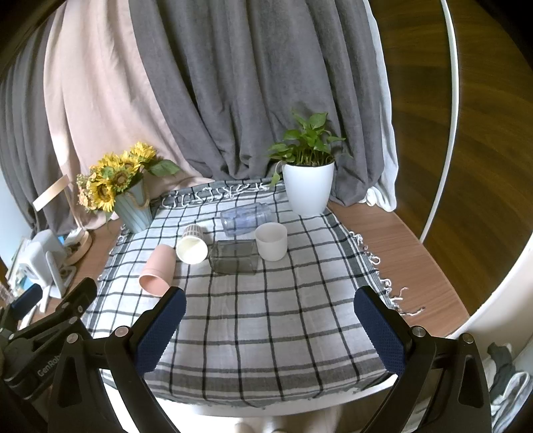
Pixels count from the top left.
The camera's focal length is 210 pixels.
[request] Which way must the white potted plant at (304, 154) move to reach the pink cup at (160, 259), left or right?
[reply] left
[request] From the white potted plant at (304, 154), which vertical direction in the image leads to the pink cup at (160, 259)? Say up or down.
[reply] down
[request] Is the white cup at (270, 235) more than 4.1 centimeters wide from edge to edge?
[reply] yes
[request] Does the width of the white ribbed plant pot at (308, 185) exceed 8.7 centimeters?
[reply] yes
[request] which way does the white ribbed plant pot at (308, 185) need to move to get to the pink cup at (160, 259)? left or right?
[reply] left
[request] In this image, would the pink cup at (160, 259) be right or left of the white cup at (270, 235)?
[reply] left
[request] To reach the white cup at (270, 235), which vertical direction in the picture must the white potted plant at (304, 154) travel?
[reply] down
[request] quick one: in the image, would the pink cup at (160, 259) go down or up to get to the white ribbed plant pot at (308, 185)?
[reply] up
